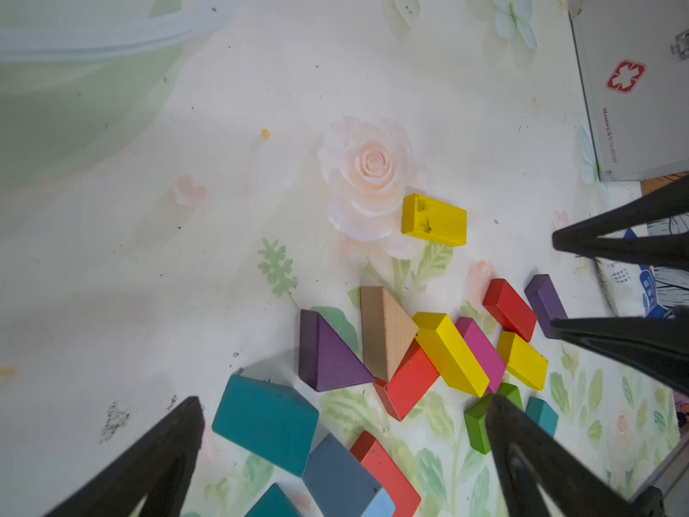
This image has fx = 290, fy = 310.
How far away from the viewer does point column 350, row 496 sit? In cm, please. Use a full sentence.
Seen from the camera, point column 350, row 496 lies at a depth of 14.8 centimeters.
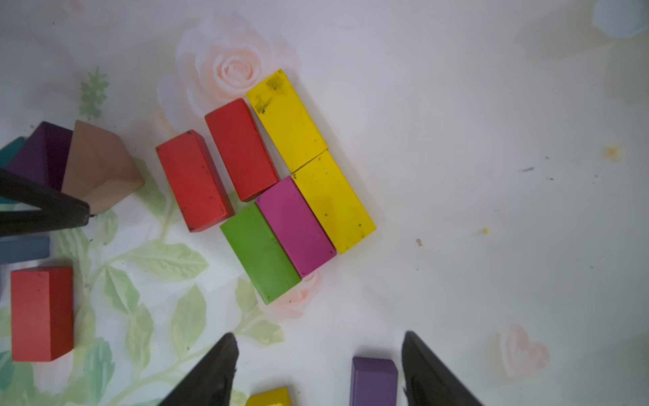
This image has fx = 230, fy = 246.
How far away from the viewer does the brick panel at column 273, row 189 sit? In cm, please. Use a full sentence.
Seen from the camera, the brick panel at column 273, row 189 lies at a depth of 15.4 centimeters.
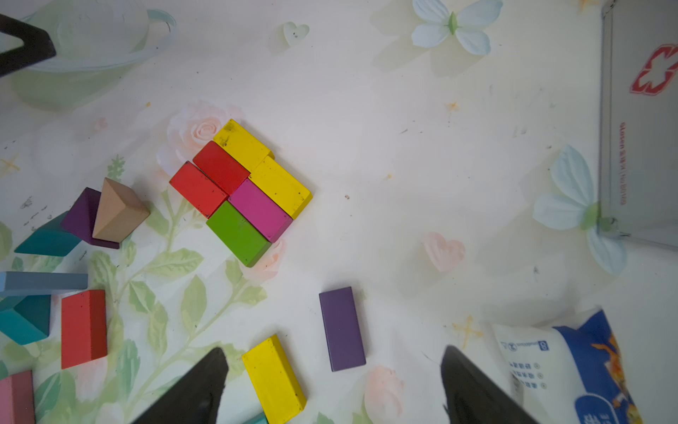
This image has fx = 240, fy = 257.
How far away from the viewer does the blue-and-white snack packet at column 572, row 367 sit? In cm, please. Use a full sentence.
Seen from the camera, the blue-and-white snack packet at column 572, row 367 lies at a depth of 16.3 centimeters.
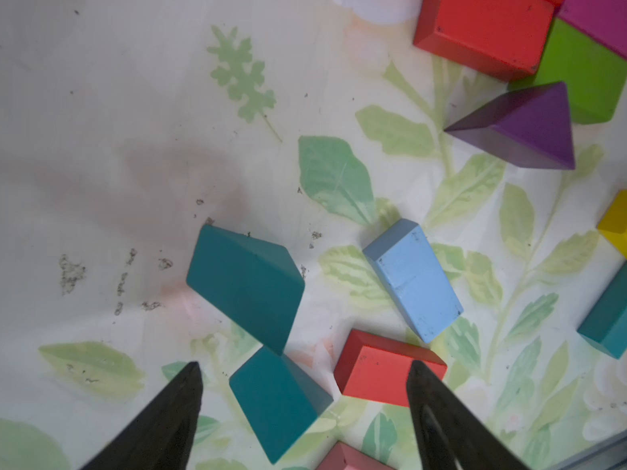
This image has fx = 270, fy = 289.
How far away from the viewer does the teal wedge at column 276, row 401 sit? In cm, please. Use a full sentence.
Seen from the camera, the teal wedge at column 276, row 401 lies at a depth of 13.4 centimeters.
